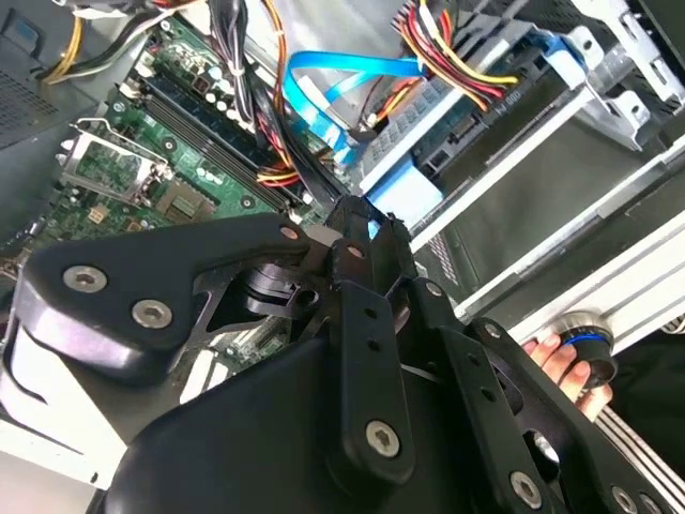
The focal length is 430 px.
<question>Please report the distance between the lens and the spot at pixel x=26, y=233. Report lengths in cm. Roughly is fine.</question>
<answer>37 cm</answer>
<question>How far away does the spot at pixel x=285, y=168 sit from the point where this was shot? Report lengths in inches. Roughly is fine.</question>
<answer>11 in</answer>
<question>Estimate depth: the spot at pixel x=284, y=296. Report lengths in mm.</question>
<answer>108 mm</answer>
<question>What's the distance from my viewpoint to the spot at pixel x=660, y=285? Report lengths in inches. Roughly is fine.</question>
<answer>16 in</answer>
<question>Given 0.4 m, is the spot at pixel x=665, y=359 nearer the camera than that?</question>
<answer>no</answer>
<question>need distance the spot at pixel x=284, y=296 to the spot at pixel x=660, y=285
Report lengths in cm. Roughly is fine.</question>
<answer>45 cm</answer>
